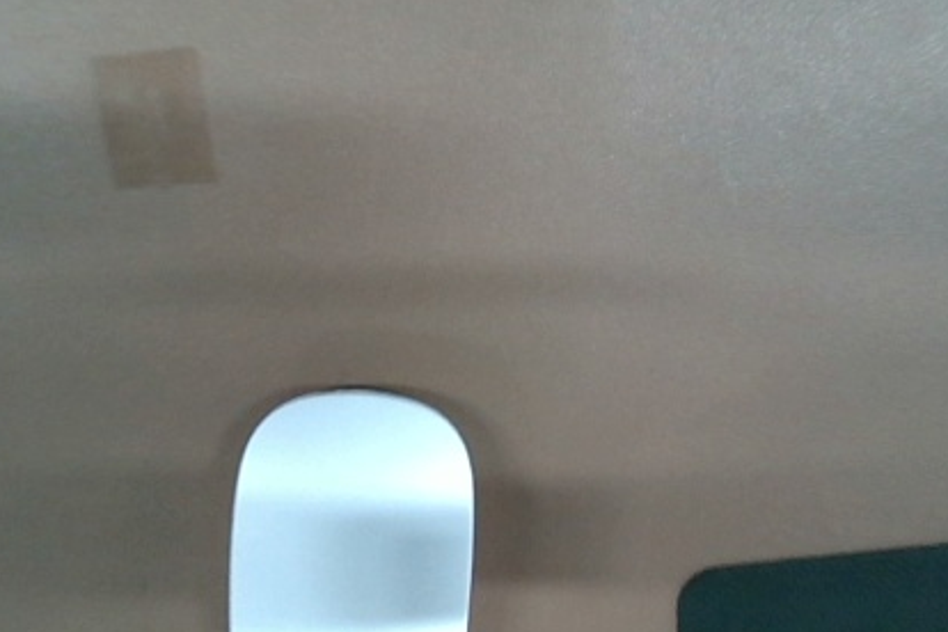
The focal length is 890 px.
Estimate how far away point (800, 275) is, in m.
0.22
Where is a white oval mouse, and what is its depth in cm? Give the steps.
Pixel: (353, 488)
Opposite edges: (229, 581), (467, 593)
Size in the image = sqrt((467 - 229)^2 + (593 - 581)^2) = 238 px
Actual size ≈ 5.9 cm
Distance from the camera = focal length * actual size / size in the image = 890 * 5.9 / 238 = 22.1 cm
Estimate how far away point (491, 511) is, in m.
0.23
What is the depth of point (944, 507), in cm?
23.7
